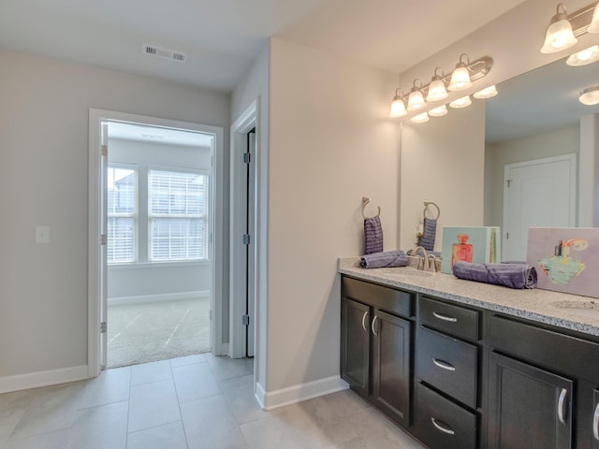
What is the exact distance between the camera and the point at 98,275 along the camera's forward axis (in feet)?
8.10

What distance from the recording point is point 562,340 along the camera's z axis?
108 centimetres

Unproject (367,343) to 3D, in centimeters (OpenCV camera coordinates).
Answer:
(44, 77, 200)

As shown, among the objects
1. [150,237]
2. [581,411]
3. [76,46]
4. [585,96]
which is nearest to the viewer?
[581,411]

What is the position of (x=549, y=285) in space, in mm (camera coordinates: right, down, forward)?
(1204, 295, 1495)

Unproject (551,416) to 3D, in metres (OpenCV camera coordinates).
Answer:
(0.90, 0.69, 1.11)

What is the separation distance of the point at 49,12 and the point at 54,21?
0.27 feet

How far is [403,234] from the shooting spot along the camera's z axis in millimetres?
2443

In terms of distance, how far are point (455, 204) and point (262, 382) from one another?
5.87 feet

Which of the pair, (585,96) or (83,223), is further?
(83,223)

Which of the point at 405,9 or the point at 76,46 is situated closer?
the point at 405,9

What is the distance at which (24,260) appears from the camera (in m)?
2.27

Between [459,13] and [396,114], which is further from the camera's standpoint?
[396,114]

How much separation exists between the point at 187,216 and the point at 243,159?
113 inches

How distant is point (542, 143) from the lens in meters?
1.66

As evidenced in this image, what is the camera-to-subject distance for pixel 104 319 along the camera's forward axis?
2561mm

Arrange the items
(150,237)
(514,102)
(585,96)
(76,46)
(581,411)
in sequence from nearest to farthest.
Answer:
(581,411), (585,96), (514,102), (76,46), (150,237)

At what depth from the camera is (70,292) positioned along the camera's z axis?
7.86 ft

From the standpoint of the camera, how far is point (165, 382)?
7.81 feet

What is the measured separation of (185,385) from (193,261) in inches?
123

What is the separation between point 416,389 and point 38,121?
309cm

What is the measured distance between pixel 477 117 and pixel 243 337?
2.52 m

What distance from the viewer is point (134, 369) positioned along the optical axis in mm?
2582
